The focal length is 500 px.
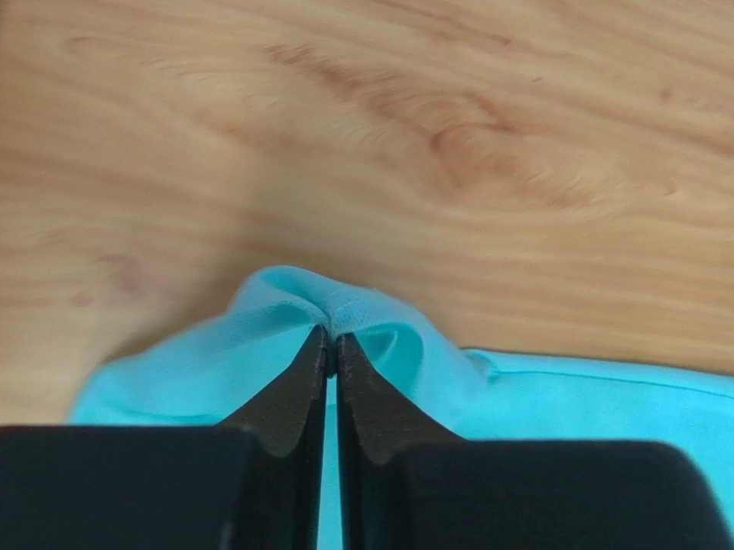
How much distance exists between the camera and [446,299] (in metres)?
0.253

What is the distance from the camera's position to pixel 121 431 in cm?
3.2

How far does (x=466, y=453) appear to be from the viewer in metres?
0.033

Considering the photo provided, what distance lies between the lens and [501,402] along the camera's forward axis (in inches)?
10.32

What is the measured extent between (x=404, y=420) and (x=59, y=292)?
7.05 inches

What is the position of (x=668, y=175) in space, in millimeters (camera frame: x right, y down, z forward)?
(170, -57, 291)

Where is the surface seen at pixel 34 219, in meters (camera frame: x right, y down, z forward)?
(-0.137, -0.023, 0.195)

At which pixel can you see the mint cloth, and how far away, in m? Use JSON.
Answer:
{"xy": [585, 402], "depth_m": 0.277}

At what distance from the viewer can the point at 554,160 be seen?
268mm

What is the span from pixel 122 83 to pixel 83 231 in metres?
0.065

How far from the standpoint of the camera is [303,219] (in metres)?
0.229

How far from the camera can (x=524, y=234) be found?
0.265 metres

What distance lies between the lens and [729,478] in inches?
12.11

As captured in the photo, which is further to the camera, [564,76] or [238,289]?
[564,76]

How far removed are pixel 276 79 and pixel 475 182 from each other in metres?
0.109

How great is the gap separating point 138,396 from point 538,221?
0.211m

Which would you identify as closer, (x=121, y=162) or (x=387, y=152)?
(x=121, y=162)

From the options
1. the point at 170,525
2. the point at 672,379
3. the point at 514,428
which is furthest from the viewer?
the point at 672,379
